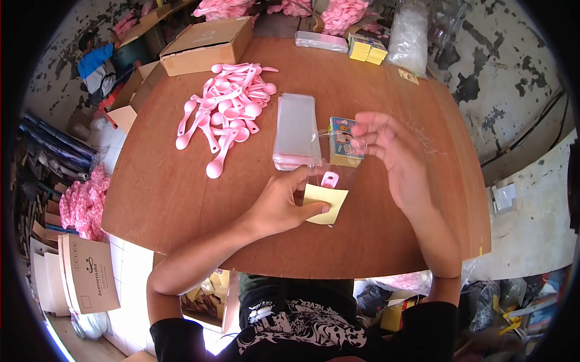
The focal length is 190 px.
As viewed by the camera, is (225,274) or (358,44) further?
(225,274)

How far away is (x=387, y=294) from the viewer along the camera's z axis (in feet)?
3.315

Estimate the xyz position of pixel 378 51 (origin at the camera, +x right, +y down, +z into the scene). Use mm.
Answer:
(287, -480, 490)

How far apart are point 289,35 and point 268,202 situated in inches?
28.17

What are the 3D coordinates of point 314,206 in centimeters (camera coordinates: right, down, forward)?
(2.3, 2.9, 27.1)

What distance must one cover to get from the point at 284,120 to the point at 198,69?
1.223ft

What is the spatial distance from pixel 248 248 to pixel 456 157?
659mm

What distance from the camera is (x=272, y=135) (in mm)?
389

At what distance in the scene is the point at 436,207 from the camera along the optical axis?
377 mm

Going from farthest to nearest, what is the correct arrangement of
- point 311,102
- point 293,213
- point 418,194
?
point 311,102
point 293,213
point 418,194

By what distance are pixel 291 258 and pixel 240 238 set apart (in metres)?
0.109

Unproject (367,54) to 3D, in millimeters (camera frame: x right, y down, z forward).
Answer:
(254, -481, 522)

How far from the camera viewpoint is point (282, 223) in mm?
250

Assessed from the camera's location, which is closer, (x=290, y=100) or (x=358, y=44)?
(x=290, y=100)

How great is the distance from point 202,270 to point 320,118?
393mm

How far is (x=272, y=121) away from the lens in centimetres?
40.4

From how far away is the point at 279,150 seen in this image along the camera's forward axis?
354 mm

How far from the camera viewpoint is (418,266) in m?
0.322

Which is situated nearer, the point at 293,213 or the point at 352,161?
the point at 293,213

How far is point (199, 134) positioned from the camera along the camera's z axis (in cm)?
37.0

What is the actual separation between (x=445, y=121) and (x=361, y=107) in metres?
0.387

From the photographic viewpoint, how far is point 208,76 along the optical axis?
1.460ft

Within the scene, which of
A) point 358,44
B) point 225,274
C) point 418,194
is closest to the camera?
point 418,194
